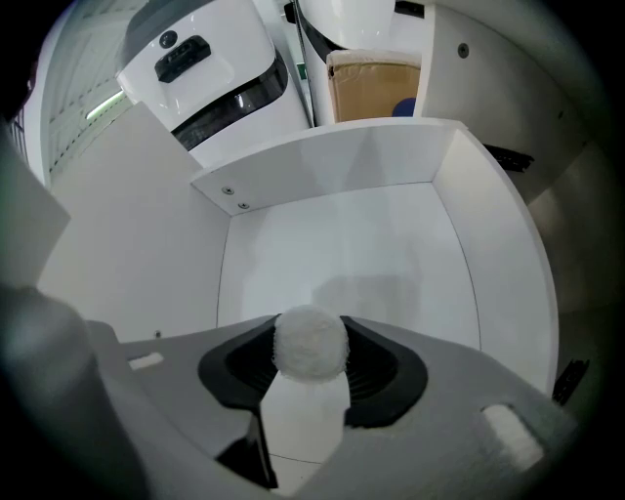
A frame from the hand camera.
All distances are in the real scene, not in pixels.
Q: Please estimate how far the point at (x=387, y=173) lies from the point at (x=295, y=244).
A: About 13.3 centimetres
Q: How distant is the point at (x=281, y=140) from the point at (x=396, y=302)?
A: About 18.4 centimetres
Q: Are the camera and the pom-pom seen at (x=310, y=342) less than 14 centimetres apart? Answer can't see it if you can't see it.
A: Yes
